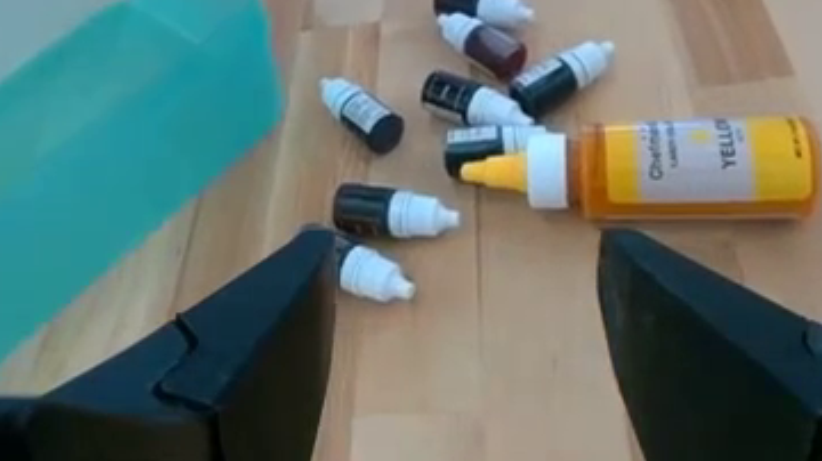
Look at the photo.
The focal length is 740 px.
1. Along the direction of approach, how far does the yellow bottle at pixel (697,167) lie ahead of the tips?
around 13.1 centimetres
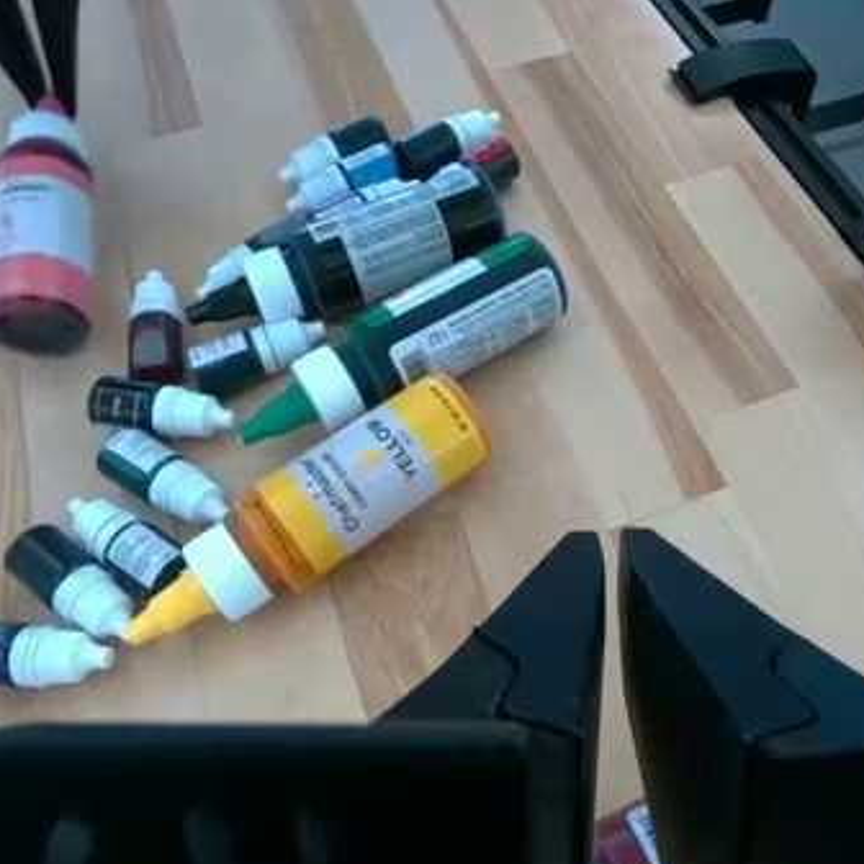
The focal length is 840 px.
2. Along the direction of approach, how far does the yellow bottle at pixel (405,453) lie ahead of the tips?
around 13.8 centimetres
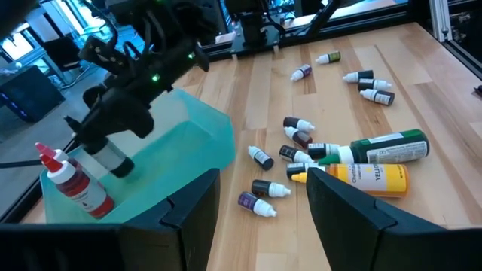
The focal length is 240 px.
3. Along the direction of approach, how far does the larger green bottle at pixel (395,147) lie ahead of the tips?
around 15.8 centimetres
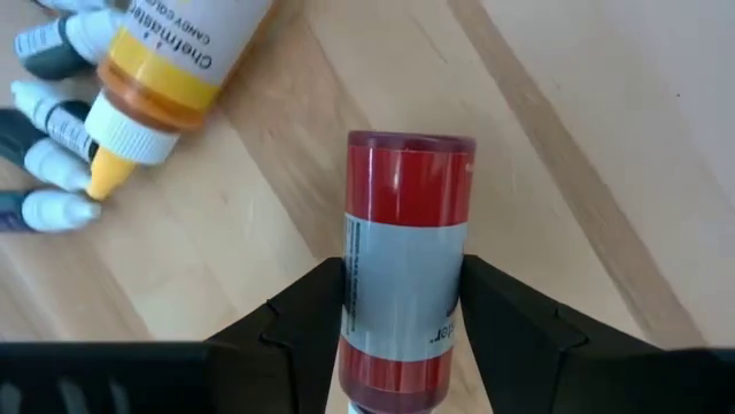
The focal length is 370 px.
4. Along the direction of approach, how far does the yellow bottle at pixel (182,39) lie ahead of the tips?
around 2.5 centimetres
